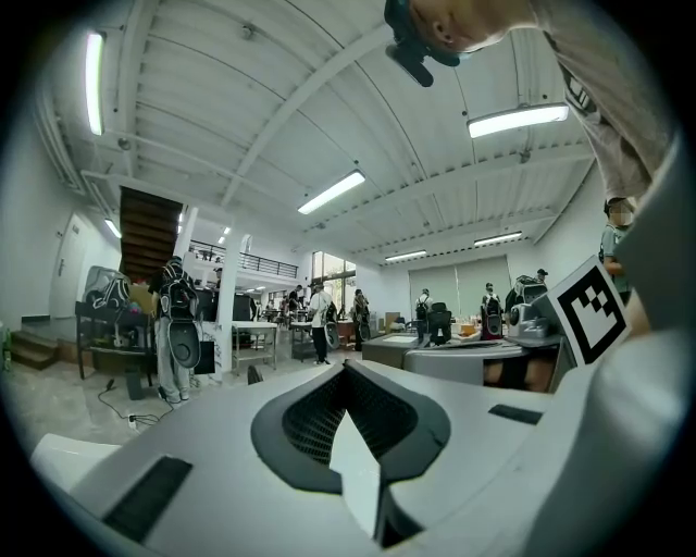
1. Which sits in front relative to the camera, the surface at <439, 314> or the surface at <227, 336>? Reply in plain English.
The surface at <227, 336>, it seems.
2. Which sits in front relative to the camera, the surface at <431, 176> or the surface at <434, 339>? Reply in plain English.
The surface at <431, 176>, it seems.
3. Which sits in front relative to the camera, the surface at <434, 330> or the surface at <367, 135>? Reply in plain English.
The surface at <367, 135>, it seems.
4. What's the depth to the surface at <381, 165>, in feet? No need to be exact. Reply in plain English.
It's about 6 ft away.
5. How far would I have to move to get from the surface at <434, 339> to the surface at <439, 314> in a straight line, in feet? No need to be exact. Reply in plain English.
Roughly 2 ft in a straight line.
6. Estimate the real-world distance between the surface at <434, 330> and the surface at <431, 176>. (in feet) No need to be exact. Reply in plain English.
approx 9 ft
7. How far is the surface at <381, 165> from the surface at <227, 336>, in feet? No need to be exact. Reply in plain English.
roughly 11 ft
